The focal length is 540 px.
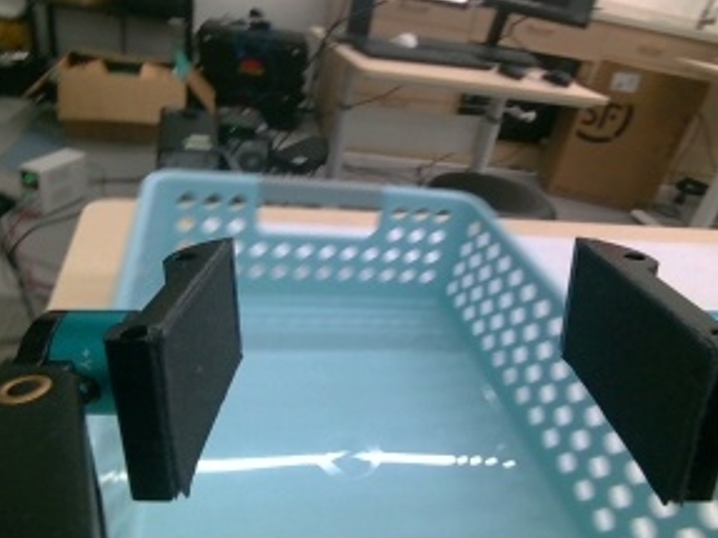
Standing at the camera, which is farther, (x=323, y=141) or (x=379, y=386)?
(x=323, y=141)

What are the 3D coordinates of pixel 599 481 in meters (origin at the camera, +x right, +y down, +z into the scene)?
(0.111, 0.099, 0.251)

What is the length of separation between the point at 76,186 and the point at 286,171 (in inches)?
32.06

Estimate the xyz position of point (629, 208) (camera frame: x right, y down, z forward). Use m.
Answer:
(1.370, -0.305, 2.755)

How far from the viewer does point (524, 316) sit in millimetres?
311

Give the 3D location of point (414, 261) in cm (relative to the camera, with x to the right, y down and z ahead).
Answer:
(3.8, -0.5, 38.1)

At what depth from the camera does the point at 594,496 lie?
0.831 ft

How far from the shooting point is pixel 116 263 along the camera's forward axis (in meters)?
0.409

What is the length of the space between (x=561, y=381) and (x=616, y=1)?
352.1cm

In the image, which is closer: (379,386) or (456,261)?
(379,386)

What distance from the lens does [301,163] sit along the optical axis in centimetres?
231.2

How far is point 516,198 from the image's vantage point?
1317mm

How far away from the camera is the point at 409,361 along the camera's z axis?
345 millimetres

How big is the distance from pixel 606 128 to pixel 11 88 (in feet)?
9.347

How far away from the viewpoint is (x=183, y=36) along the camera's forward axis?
266.5 centimetres

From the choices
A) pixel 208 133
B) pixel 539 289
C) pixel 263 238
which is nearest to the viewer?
pixel 539 289

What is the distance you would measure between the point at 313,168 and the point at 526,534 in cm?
218.3

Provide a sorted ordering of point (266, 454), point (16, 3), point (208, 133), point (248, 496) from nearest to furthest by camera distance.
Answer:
point (248, 496)
point (266, 454)
point (208, 133)
point (16, 3)

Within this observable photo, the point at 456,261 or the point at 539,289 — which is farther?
the point at 456,261

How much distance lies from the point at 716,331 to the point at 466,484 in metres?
0.219

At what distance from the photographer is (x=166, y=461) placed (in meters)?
0.074

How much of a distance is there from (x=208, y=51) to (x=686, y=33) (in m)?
2.402

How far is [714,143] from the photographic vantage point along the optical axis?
99.30 inches
